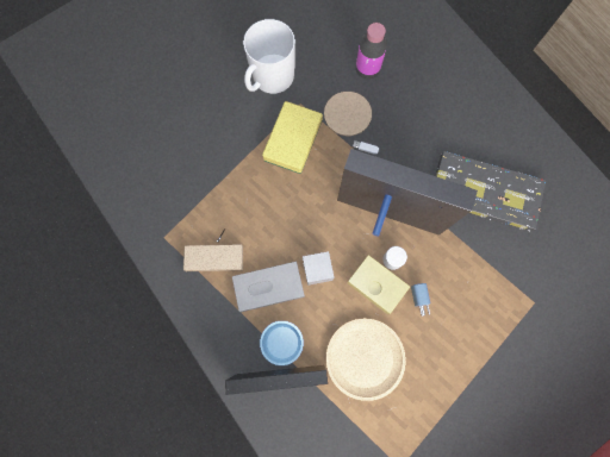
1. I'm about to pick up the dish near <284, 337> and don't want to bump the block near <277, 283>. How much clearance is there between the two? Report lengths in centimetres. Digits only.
3.1
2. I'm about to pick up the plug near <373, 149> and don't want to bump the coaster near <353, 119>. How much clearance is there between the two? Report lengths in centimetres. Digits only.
1.3
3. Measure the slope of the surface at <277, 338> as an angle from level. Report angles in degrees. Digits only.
1
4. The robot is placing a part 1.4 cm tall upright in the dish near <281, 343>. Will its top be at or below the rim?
Yes.
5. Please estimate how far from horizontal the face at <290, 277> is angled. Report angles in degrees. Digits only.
0
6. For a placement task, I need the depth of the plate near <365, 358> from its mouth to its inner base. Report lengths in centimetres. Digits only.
1.3
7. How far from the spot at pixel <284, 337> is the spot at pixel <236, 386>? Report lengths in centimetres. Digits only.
14.2
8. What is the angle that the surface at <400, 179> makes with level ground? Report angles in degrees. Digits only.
1
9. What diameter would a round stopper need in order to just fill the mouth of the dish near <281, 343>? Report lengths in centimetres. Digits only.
6.4
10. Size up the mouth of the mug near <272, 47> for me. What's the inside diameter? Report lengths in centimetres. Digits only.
8.5
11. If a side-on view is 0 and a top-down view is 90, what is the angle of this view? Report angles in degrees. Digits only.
77
